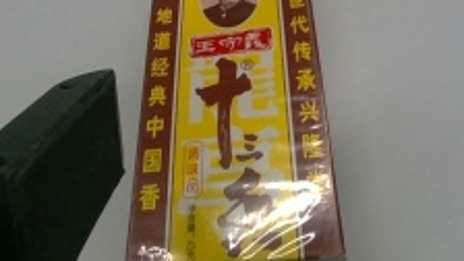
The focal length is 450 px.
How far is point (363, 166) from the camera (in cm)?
14.7
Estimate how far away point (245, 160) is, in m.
0.129
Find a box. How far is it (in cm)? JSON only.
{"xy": [235, 214], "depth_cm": 12.1}
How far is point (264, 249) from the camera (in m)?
0.116
